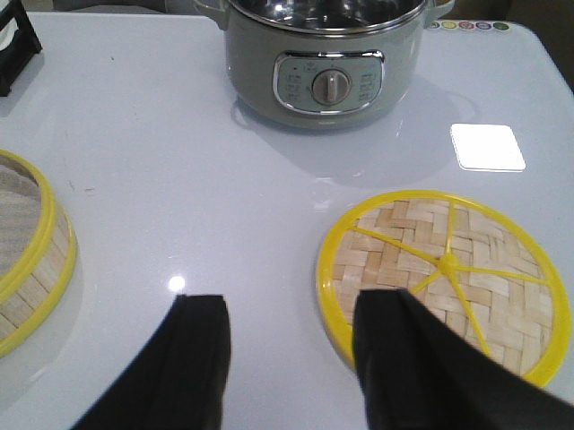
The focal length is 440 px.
### From this vantage point, how far off is the spot at x=465, y=332? In inches, please.
14.1 inches

### What depth does the camera see the spot at x=115, y=312 at? In inches, please.
15.7 inches

### For this image, determine the depth of the spot at x=560, y=174. In inches, please.
20.4 inches

### How far away from the viewer does the spot at x=73, y=407 sit? In inches, please.
13.7 inches

### please estimate depth for the spot at x=447, y=301
In inches, please.
14.6 inches

### distance from camera to the spot at x=431, y=37? In inches, please.
28.0 inches

### Would you say the spot at x=98, y=408 sits under 7 inches away from the camera? Answer yes or no.
yes

